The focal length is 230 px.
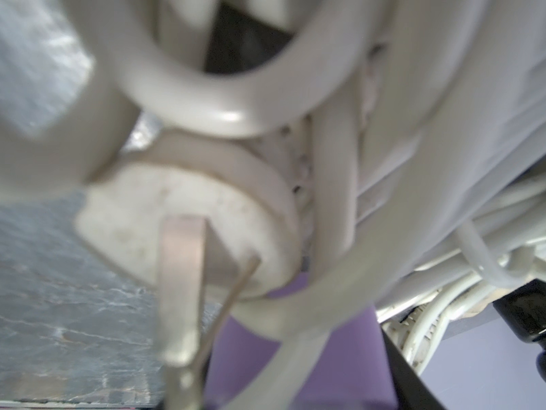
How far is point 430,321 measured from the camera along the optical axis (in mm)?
132

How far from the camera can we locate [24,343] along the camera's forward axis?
0.123m

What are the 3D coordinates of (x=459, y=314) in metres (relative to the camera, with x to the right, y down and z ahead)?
(0.115, 0.063, 0.134)

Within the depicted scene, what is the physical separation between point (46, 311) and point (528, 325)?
1.522ft

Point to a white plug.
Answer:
[188, 228]

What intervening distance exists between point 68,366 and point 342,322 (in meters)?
0.188

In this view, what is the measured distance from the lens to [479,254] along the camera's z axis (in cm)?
7.2

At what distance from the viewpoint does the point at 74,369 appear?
0.510 ft

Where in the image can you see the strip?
(315, 354)

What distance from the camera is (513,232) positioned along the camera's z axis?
0.238ft

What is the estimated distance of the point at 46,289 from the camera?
99 mm

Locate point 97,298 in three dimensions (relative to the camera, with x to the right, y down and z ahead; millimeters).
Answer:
(-78, 39, 111)

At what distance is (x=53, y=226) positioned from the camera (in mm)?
79

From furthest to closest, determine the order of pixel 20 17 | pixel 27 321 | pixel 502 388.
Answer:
pixel 502 388, pixel 27 321, pixel 20 17

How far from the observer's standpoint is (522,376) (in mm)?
395

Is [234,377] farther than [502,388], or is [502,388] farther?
[502,388]

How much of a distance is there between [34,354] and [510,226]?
0.744 feet

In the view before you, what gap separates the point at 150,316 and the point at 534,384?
0.651 m

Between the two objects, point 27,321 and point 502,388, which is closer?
point 27,321
